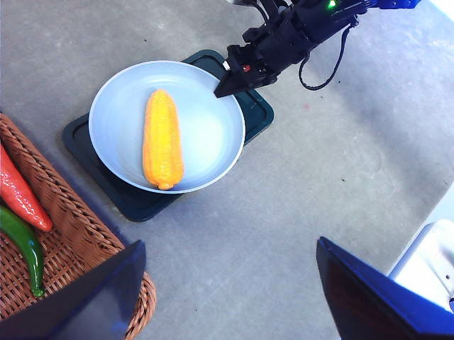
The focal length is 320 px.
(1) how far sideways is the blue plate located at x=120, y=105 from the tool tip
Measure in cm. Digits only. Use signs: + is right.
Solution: -15.4
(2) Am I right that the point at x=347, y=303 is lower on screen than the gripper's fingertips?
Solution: yes
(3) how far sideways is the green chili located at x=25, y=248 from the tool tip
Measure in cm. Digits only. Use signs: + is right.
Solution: -21.3
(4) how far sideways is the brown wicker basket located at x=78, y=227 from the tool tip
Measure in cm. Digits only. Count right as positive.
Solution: -15.9
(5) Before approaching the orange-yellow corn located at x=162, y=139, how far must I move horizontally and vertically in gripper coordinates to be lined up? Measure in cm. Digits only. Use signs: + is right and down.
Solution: -8.8, 3.2
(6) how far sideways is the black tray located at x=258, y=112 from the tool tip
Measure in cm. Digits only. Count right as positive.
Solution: 4.0
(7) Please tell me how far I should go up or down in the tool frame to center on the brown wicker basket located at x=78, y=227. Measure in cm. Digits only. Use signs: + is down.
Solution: 10.0
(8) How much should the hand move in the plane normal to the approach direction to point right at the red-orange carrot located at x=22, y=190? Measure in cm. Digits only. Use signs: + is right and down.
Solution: -22.3, 6.9
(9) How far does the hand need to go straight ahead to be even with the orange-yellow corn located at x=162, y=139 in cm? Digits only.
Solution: 28.0
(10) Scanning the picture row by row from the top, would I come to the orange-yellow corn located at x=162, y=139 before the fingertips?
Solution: yes
